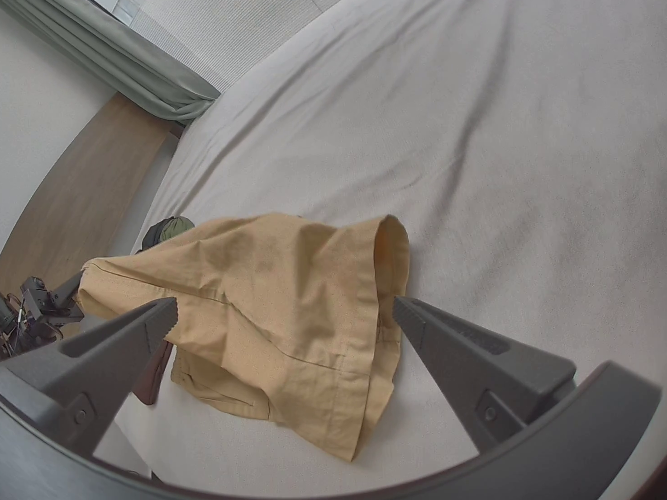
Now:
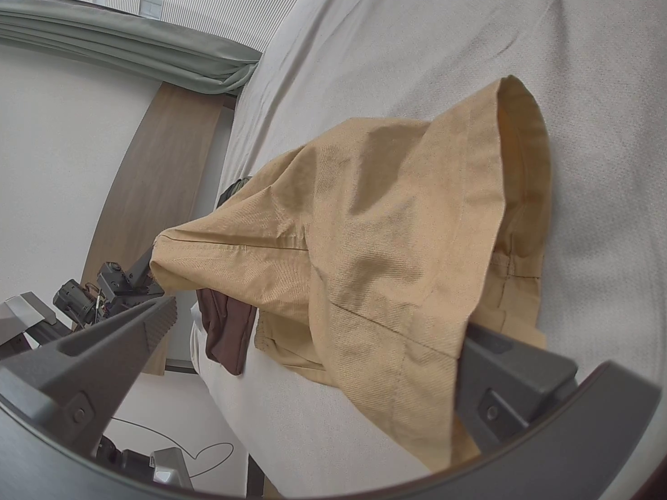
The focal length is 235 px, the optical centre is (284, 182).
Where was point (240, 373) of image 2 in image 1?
[152, 403]
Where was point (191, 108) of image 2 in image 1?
[137, 126]
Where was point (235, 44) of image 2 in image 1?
[198, 78]
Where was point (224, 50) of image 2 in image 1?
[185, 80]
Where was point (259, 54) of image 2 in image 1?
[217, 94]
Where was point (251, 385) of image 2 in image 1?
[163, 415]
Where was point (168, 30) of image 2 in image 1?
[139, 43]
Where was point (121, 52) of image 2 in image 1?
[88, 49]
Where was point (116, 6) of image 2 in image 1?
[99, 1]
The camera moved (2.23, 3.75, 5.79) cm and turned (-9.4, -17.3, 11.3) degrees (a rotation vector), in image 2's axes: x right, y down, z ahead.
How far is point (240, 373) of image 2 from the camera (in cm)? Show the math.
Match in image 1: (152, 403)
Lens distortion: too large to triangulate
Estimated depth ≈ 35.5 cm
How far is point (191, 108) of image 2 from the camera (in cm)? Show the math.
Match in image 1: (137, 126)
Lens distortion: too large to triangulate
Estimated depth ≈ 124.7 cm
